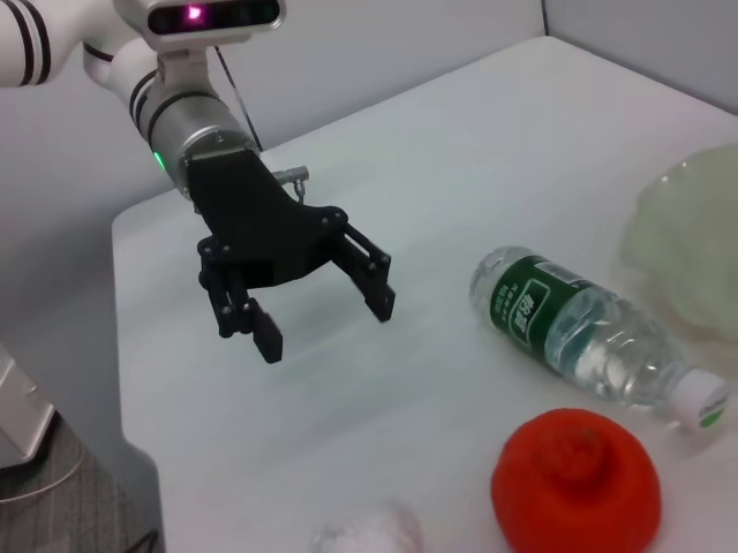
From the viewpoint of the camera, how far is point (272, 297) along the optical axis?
62.5 cm

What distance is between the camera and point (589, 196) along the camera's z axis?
0.615m

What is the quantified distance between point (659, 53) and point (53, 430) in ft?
5.319

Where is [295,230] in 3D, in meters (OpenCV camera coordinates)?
(-0.048, -0.028, 0.412)

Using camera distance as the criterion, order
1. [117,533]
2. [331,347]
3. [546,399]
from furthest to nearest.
[117,533], [331,347], [546,399]

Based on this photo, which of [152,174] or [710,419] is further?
[152,174]

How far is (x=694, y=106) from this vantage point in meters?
0.680

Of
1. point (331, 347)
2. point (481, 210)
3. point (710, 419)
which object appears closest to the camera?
point (710, 419)

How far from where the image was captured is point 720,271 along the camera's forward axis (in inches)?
19.68

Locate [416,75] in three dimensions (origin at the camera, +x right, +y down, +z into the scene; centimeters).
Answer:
(5.1, -25.9, 89.4)

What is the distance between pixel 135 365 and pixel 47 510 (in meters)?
1.164

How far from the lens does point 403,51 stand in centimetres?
87.0

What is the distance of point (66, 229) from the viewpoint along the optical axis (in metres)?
0.827

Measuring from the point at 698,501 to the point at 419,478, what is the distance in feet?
0.513

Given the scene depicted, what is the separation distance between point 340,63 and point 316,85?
0.039m

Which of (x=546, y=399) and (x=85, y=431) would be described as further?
(x=85, y=431)

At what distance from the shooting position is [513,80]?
0.837 metres

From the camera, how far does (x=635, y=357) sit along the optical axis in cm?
40.5

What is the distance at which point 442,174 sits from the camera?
2.339 feet

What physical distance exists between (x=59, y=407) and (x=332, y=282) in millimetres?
555

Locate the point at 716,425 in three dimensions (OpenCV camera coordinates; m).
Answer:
(0.197, 0.086, 0.408)

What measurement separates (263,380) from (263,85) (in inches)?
16.95

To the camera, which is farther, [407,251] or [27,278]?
[27,278]
